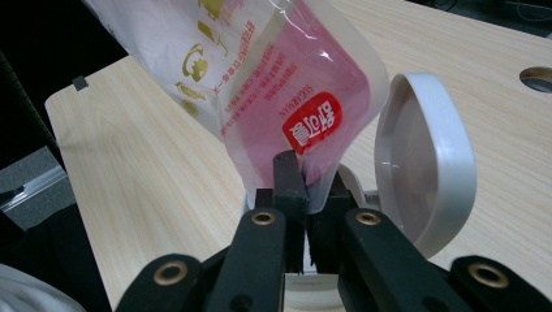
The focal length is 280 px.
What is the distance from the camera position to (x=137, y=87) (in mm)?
470

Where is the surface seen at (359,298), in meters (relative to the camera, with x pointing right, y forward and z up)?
(0.021, 0.069, -0.035)

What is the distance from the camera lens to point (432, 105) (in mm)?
103

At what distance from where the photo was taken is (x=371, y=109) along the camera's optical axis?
3.29 inches

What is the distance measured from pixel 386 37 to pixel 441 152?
0.410 m

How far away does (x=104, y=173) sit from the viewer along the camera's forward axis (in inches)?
14.27

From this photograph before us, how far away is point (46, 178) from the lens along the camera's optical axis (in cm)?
120.3

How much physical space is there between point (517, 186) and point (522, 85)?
15.1 centimetres

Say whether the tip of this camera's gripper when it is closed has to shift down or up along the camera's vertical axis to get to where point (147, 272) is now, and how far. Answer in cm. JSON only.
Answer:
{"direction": "down", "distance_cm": 1.7}

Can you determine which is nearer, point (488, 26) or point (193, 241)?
point (193, 241)

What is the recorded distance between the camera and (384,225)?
0.069m

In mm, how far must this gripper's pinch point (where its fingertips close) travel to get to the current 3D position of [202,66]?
79

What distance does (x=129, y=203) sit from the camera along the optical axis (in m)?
0.326

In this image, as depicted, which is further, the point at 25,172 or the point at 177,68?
the point at 25,172

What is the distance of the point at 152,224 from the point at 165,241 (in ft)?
0.093

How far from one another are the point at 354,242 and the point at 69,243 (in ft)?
1.489

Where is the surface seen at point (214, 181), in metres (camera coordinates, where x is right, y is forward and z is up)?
(-0.071, 0.325, -0.030)

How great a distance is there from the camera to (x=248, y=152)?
0.141 m

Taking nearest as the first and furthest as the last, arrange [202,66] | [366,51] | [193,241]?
[366,51] < [202,66] < [193,241]

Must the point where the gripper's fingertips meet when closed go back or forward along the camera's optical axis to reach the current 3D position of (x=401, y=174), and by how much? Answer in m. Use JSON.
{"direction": "forward", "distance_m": 0.045}

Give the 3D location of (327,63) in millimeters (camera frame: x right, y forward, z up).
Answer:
(16, 88, 29)

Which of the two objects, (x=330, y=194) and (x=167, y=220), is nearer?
(x=330, y=194)

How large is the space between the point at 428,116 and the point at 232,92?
3.20 inches

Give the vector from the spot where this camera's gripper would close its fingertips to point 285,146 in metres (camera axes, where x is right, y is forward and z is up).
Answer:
(-0.005, 0.005, 0.010)

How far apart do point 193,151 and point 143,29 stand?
22.4 cm

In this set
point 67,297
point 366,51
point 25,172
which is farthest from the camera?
point 25,172

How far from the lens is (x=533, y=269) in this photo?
0.220 meters
